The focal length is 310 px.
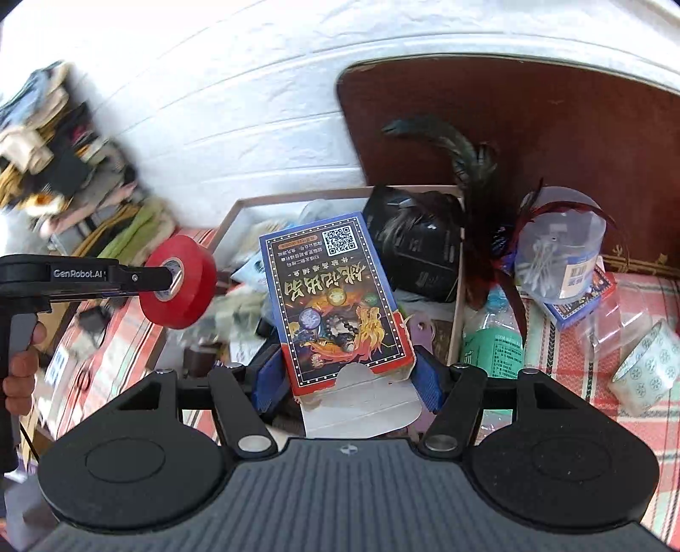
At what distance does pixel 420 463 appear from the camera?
0.051m

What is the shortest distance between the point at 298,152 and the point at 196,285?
0.248m

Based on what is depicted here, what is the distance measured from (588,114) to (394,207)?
213mm

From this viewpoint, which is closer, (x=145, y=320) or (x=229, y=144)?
(x=229, y=144)

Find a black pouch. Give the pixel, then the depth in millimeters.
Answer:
(418, 250), 268 millimeters

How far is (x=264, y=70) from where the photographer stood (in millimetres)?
295

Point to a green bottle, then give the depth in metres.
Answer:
(493,344), 0.252 metres

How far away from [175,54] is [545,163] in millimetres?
454

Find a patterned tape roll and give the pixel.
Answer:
(645, 369)

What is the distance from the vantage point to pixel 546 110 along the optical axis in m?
0.213

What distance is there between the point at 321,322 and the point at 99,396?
59.5 cm

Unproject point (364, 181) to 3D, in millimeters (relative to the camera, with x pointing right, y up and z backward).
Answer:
(20, 118, -393)

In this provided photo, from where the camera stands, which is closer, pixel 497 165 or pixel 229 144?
pixel 497 165

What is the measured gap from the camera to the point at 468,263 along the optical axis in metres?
0.264

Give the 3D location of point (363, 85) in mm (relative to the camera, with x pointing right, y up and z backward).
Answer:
(14, 182, -269)

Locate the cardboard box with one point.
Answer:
(237, 207)

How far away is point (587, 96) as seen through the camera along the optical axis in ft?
0.594

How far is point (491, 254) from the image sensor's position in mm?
268

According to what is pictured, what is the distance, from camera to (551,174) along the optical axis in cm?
26.2

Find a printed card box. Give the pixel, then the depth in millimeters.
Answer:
[335, 297], 131 millimeters

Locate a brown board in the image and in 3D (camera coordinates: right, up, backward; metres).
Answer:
(552, 119), at (0.182, 0.139, -0.217)

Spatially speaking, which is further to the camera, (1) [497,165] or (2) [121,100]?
(2) [121,100]

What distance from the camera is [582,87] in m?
0.178
